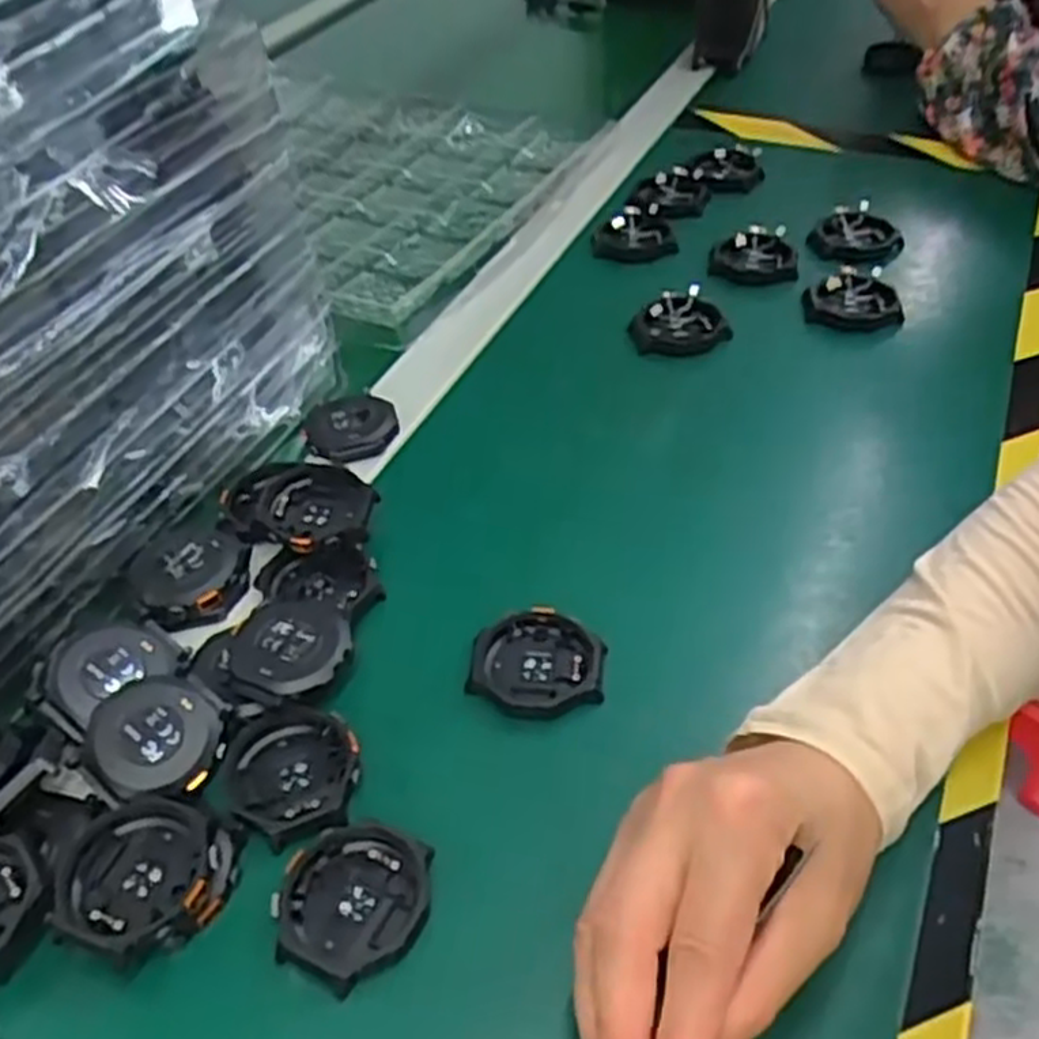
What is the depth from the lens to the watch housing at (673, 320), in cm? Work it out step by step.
Opposite edges: (627, 330), (732, 330)
Physical size across the line of sight ≈ 6.1 cm
Size in pixels = 732 - 627 = 105 px
Focal length ≈ 960 px
Depth = focal length * physical size / size in pixels = 960 * 6.1 / 105 = 55.8 cm
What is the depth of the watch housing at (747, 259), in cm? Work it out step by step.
Opposite edges: (708, 257), (798, 257)
Physical size across the line of sight ≈ 5.7 cm
Size in pixels = 798 - 708 = 90 px
Depth = focal length * physical size / size in pixels = 960 * 5.7 / 90 = 60.8 cm
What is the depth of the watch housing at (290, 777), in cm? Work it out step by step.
Opposite edges: (282, 706), (281, 850)
Physical size across the line of sight ≈ 5.4 cm
Size in pixels = sqrt((282 - 281)^2 + (850 - 706)^2) = 144 px
Depth = focal length * physical size / size in pixels = 960 * 5.4 / 144 = 36.0 cm
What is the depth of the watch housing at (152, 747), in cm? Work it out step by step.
Opposite edges: (84, 738), (220, 737)
Physical size across the line of sight ≈ 5.2 cm
Size in pixels = sqrt((220 - 84)^2 + (738 - 737)^2) = 136 px
Depth = focal length * physical size / size in pixels = 960 * 5.2 / 136 = 36.7 cm
